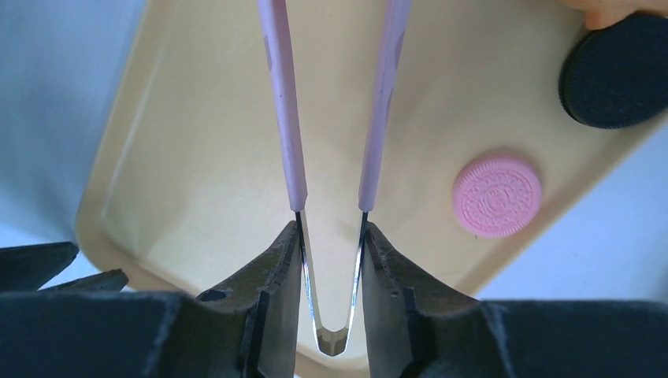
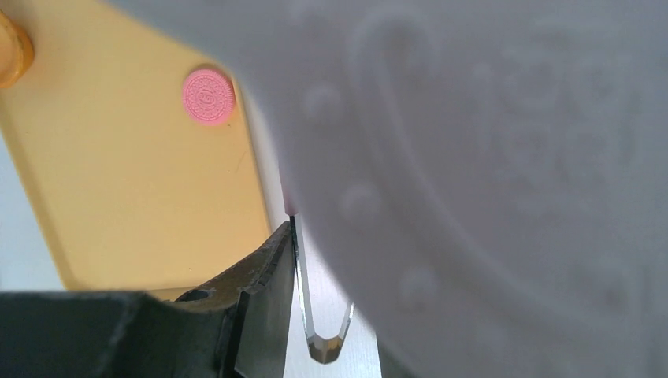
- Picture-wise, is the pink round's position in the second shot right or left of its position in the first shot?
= left
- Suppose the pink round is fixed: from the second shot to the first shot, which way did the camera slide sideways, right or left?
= left
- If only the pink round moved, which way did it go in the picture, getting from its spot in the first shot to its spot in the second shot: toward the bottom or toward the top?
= toward the top
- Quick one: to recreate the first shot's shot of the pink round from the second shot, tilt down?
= no
